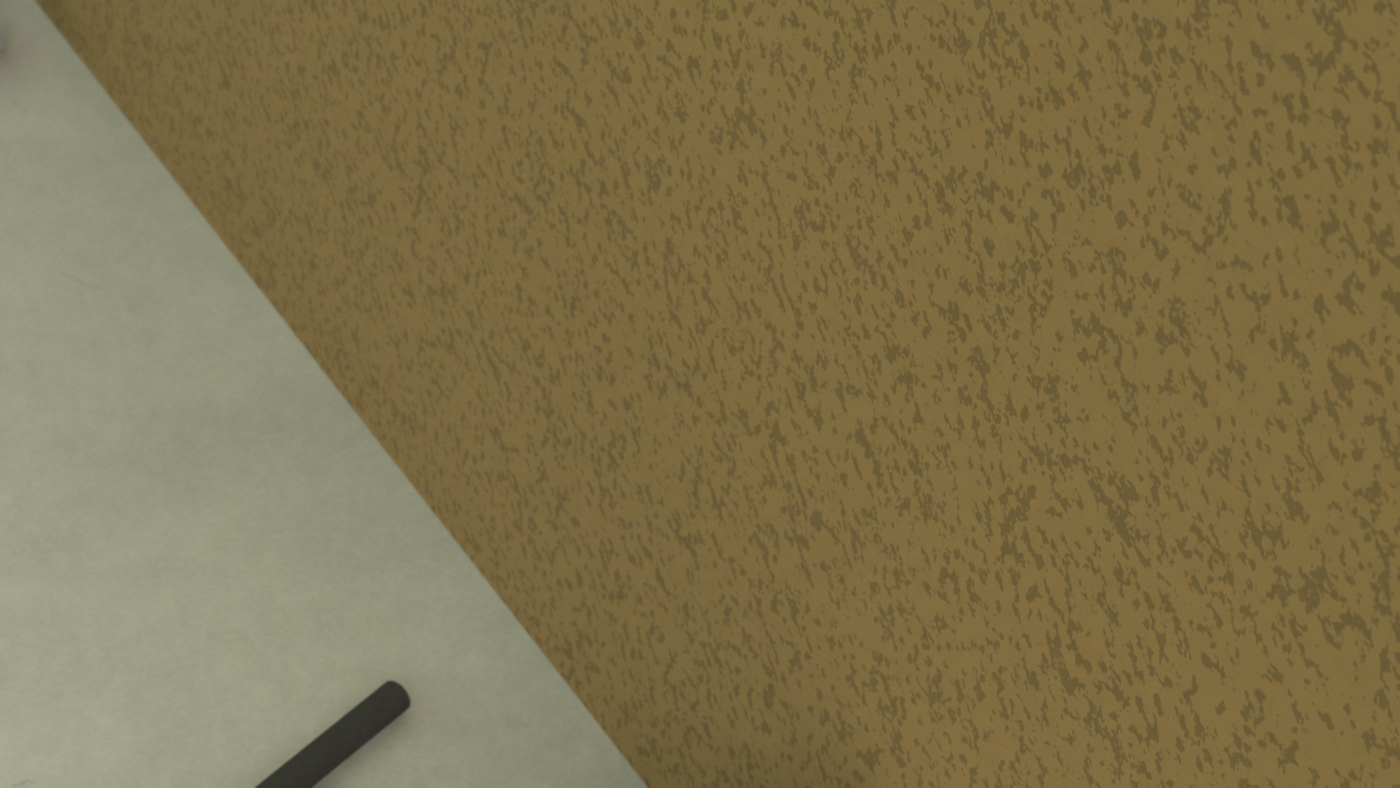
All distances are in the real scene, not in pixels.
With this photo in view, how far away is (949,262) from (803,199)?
0.026m

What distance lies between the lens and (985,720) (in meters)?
0.298

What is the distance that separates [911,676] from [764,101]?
52mm

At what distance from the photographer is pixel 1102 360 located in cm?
26.3

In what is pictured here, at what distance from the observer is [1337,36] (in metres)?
0.224

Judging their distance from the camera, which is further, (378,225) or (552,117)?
(378,225)

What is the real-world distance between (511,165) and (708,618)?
0.177ft

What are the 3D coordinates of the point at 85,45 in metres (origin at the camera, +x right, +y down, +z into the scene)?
(-0.092, -0.052, 0.524)

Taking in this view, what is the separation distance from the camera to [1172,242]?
24.9 centimetres

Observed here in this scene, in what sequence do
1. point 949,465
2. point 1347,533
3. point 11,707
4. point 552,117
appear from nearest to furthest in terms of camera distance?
point 1347,533, point 949,465, point 552,117, point 11,707

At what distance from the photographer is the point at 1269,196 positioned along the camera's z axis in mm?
236

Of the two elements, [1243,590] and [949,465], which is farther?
[949,465]

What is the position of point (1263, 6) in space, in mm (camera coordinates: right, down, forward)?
(37, -25, 231)

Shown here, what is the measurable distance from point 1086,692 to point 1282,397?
4.6 cm

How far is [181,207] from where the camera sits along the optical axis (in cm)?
49.0

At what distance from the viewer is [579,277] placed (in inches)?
14.16

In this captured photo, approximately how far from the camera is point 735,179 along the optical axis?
12.48 inches

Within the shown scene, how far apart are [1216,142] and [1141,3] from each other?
1.2cm

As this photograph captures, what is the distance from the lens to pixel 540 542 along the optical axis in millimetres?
393

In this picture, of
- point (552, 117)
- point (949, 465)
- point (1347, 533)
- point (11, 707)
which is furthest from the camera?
point (11, 707)

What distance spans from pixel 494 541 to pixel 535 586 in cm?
1.2

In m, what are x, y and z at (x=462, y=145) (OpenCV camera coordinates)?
(-0.026, -0.027, 0.382)
